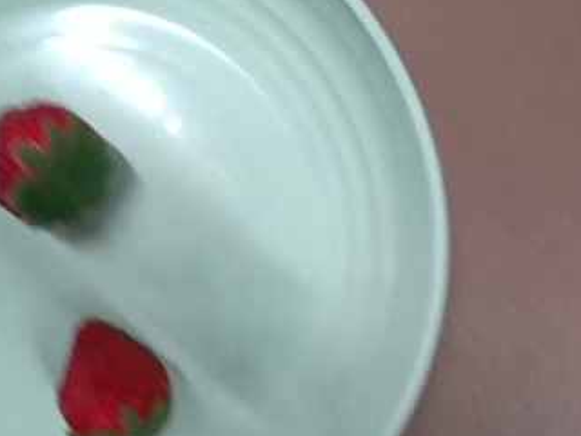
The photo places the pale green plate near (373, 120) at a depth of 18.9 cm.
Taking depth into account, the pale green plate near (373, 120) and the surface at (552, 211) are 6.0 cm apart.
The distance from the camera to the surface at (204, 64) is 19.5 cm.
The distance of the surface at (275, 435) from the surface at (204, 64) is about 10.5 cm.
